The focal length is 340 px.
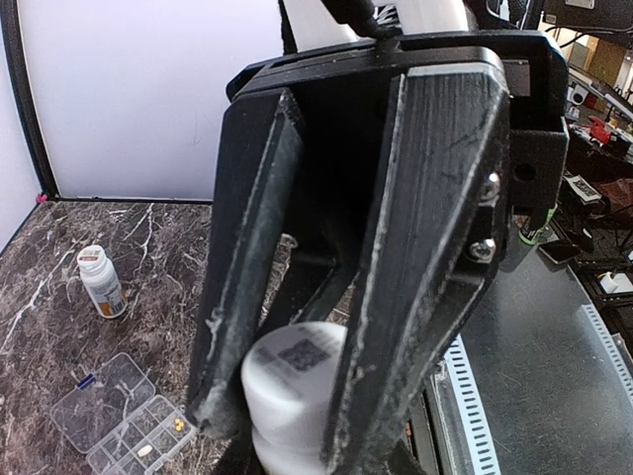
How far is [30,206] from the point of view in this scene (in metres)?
0.60

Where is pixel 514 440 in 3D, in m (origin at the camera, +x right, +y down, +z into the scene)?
(0.273, 0.267, 0.336)

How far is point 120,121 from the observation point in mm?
594

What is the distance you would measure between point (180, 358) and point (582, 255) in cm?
85.9

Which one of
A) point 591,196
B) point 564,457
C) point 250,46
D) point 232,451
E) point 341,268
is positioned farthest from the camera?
point 591,196

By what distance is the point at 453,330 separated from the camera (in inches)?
2.75

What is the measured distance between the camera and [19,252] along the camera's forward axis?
1.606ft

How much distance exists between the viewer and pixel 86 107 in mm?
566

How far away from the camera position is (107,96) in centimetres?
55.7

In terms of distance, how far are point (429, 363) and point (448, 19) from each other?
83mm

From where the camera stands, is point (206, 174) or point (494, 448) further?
point (206, 174)

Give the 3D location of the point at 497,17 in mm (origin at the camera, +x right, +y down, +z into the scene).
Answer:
(108, -126, 143)

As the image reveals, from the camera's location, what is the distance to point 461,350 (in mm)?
445

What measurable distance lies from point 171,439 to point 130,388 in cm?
8.9

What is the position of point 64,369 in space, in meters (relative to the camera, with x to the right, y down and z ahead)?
(-0.330, 0.176, 0.354)

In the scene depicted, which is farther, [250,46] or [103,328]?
[250,46]

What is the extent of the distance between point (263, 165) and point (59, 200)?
0.79 metres

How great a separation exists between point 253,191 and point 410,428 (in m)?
0.40

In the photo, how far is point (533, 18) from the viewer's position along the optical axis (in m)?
0.45

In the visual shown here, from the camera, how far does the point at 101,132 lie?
605 millimetres

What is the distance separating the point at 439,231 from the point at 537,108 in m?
0.05

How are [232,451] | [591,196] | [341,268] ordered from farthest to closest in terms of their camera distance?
[591,196]
[341,268]
[232,451]

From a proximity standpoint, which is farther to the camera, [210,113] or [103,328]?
[210,113]
